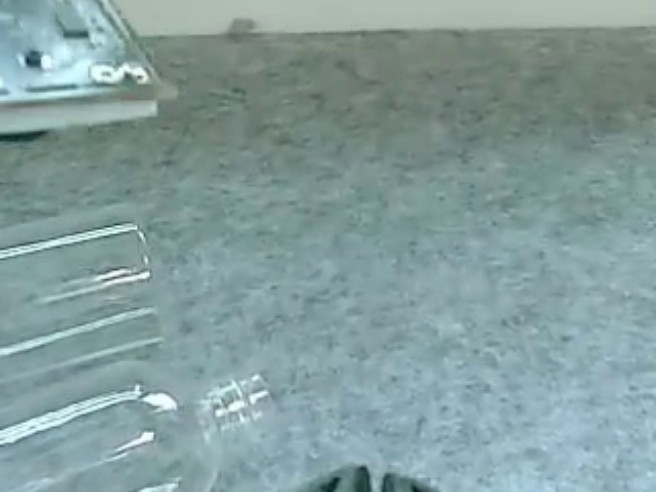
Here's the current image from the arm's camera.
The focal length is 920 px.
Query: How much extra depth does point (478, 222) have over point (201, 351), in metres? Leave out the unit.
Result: 0.045
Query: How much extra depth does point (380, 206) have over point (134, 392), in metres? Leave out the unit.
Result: 0.066
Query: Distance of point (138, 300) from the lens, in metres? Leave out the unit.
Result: 0.295
